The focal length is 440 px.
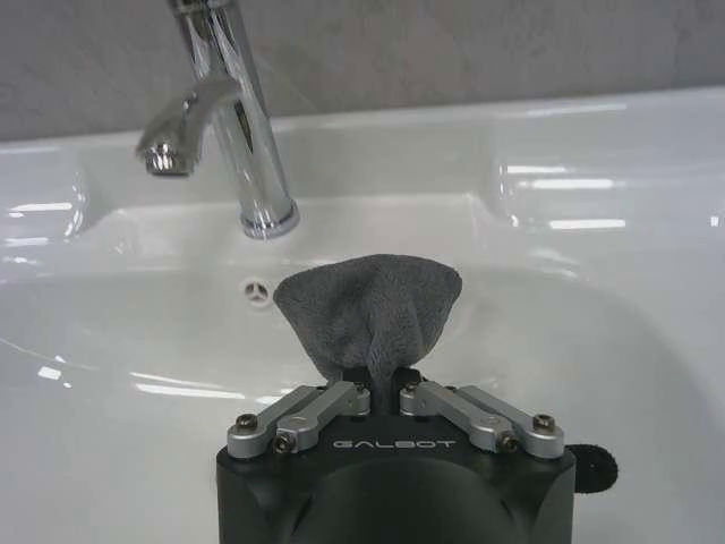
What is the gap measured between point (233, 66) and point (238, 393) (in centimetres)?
23.9

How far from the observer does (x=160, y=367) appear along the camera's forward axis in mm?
365

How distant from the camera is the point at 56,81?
15.07 inches

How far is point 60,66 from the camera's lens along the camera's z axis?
0.37 m

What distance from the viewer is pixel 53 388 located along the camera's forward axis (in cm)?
36.2

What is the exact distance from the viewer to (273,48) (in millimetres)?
344

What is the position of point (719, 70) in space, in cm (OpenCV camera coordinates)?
(26.6, -14.9, 32.0)

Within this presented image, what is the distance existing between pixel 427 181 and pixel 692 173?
19.1 centimetres

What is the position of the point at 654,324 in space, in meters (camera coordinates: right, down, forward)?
(0.172, 0.029, 0.253)

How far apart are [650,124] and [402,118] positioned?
181mm

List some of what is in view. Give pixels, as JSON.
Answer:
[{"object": "towel", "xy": [368, 312]}]

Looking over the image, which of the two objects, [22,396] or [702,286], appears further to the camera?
[22,396]

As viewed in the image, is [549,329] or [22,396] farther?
[22,396]

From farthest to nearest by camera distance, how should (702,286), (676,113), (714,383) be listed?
(676,113)
(702,286)
(714,383)

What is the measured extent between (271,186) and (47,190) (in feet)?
0.78

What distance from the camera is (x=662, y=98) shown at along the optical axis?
1.038 feet

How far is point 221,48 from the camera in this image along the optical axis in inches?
10.21

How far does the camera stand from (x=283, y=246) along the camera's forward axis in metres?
0.34
